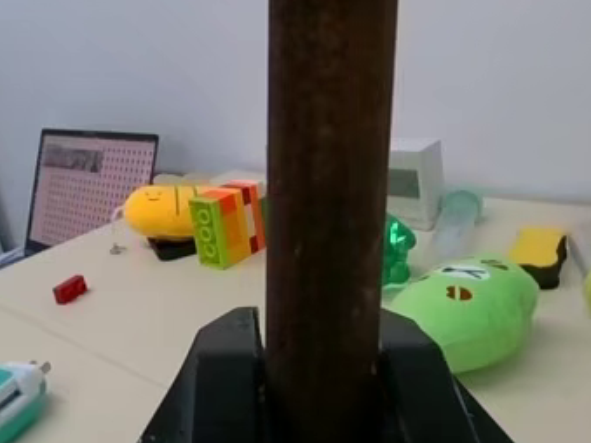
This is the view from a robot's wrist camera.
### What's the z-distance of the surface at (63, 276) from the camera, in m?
About 0.691 m.

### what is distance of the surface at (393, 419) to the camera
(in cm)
Maybe 6.9 cm.

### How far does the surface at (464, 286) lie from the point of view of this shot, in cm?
It's roughly 39.9 cm from the lens.

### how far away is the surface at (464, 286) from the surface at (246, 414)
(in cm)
Roughly 34.8 cm.

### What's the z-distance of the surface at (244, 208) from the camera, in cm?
I'd estimate 65.1 cm.

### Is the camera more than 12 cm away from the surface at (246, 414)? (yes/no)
No.

